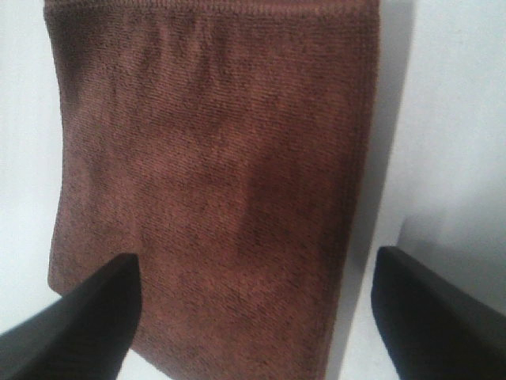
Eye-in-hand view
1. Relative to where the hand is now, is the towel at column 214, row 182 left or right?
left
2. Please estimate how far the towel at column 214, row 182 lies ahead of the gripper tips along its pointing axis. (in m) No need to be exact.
0.05
